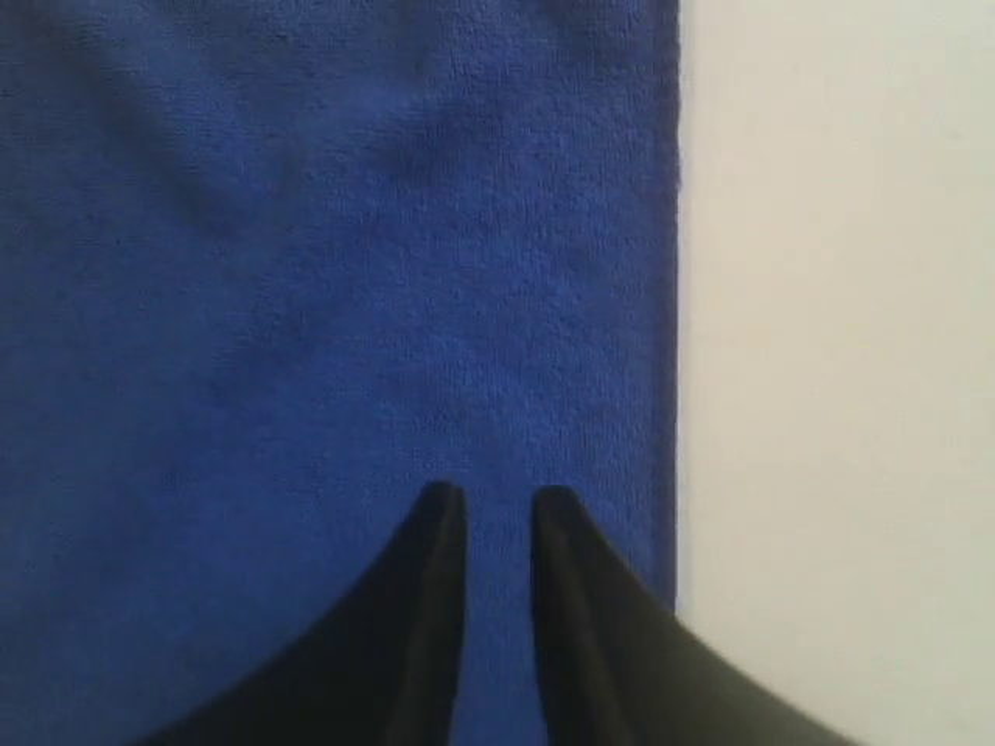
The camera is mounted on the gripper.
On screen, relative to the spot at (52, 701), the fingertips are higher.
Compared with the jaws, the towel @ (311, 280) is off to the left.
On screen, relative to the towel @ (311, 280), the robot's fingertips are lower.
